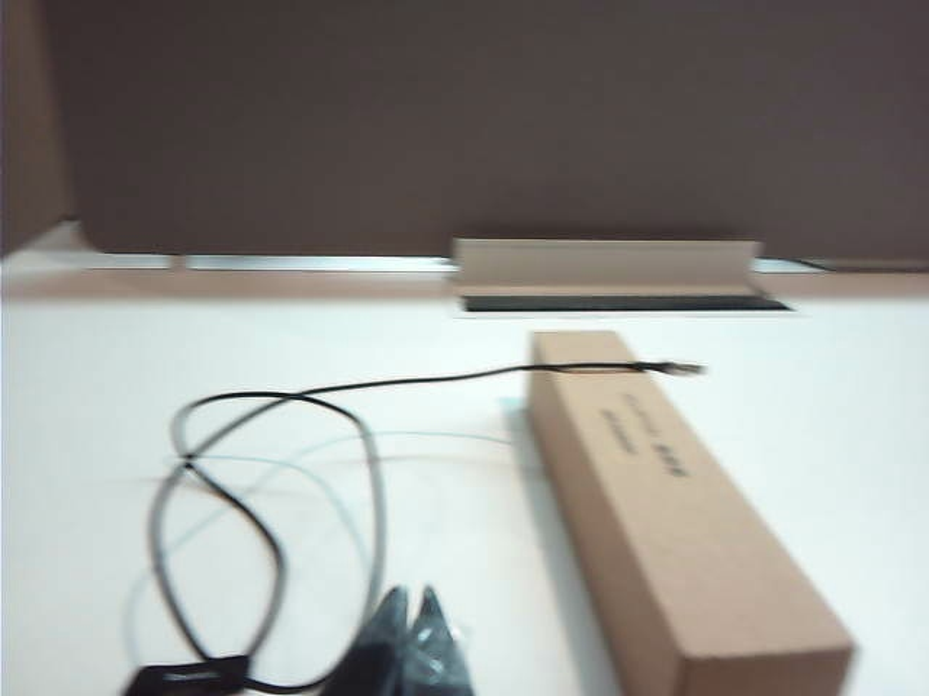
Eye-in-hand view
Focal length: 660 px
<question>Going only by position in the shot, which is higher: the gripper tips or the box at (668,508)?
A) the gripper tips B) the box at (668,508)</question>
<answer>B) the box at (668,508)</answer>
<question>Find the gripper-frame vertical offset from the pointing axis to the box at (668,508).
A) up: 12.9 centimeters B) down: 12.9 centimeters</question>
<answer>B) down: 12.9 centimeters</answer>
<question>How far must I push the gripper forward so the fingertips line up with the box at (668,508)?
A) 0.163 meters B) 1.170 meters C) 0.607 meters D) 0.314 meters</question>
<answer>A) 0.163 meters</answer>
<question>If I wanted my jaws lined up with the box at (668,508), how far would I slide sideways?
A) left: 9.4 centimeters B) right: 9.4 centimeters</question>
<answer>B) right: 9.4 centimeters</answer>
